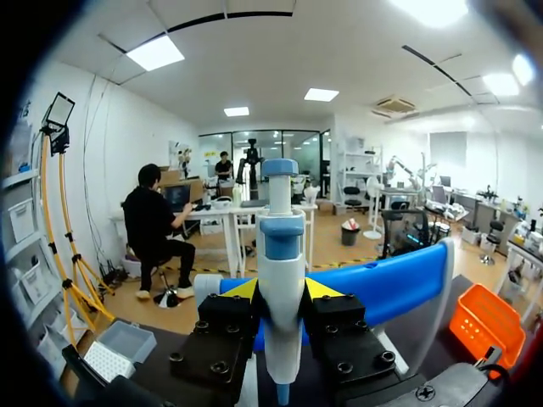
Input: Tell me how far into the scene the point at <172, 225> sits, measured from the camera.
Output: 49.0 inches
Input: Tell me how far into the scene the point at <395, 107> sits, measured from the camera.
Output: 111.1 inches
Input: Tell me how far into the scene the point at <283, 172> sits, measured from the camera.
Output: 3.5 inches
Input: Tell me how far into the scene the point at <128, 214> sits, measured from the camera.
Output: 40.7 inches
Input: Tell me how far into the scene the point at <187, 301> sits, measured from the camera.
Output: 53.4 inches
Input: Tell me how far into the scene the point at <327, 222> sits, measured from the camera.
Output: 137.4 inches
